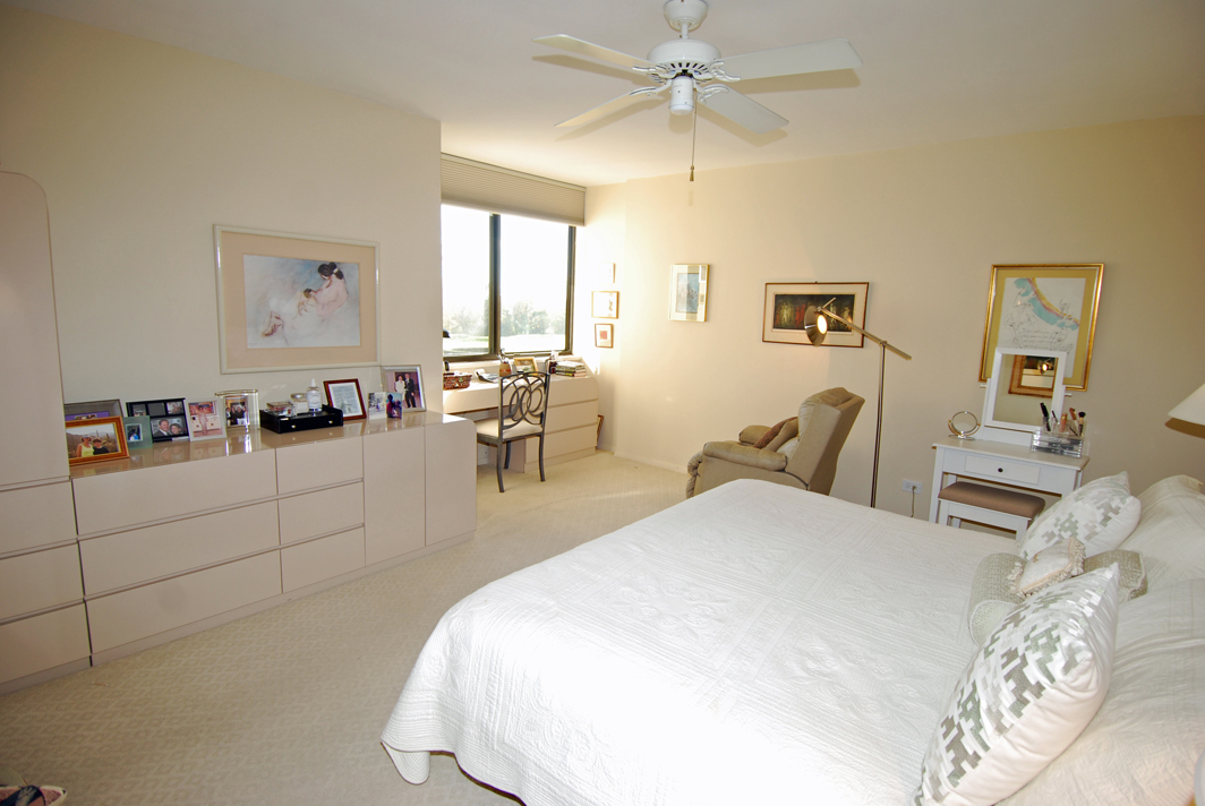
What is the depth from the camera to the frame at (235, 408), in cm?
302.7
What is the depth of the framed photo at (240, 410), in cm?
302.7
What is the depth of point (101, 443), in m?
2.358
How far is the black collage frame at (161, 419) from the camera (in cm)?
272.9
